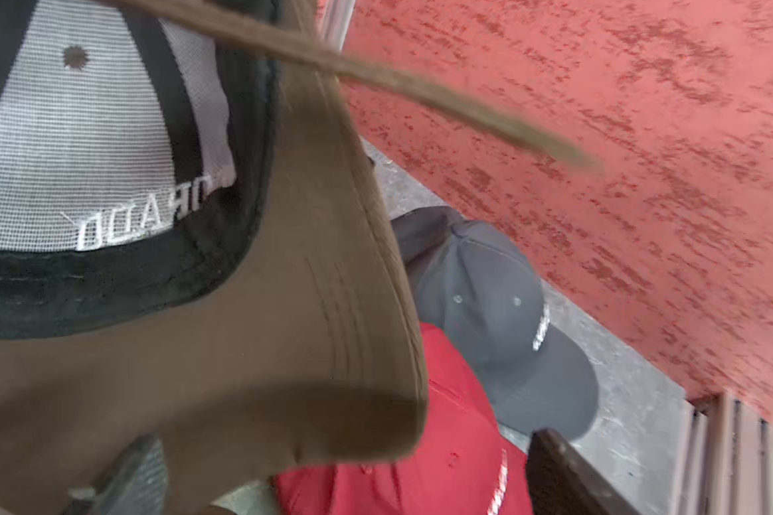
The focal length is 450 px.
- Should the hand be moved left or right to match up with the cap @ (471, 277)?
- Right.
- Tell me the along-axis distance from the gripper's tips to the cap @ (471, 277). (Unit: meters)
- Around 0.269 meters.
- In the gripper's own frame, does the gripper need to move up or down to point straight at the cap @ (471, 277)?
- Down.
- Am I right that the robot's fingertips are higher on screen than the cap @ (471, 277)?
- No.
